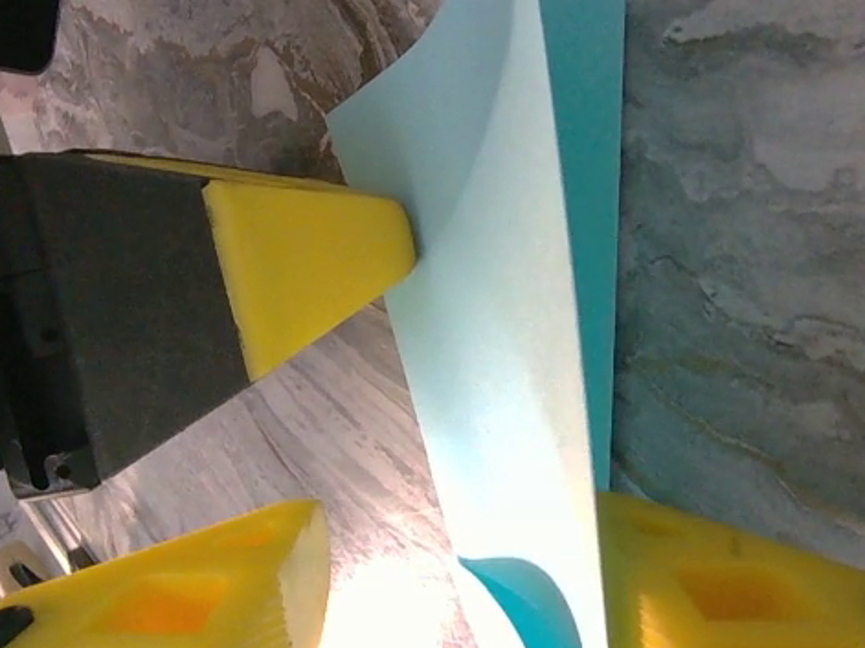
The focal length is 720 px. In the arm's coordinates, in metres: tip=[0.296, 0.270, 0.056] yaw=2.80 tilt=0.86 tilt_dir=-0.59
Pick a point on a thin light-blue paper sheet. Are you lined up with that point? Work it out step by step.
Thin light-blue paper sheet: pixel (498, 368)
Spot straight below the gripper: (632, 427)
Gap right in the picture ≈ -0.028 m
Gap up in the picture ≈ 0.003 m
Picture right, in the arm's axes = (cos(yaw), sin(yaw)) = (cos(2.80), sin(2.80)) = (-0.942, 0.335)
Picture up, in the arm's axes = (-sin(yaw), cos(yaw)) = (-0.335, -0.942)
Move = gap right × picture right + gap up × picture up = -0.028 × (-0.942, 0.335) + 0.003 × (-0.335, -0.942) = (0.025, -0.012) m
Target = tip + move = (0.296, 0.270) + (0.025, -0.012) = (0.321, 0.258) m
Length of the move = √(0.025² + (-0.012)²) = 0.028 m
Lined up (within 0.02 m)? 0.028 ≥ 0.02, so no
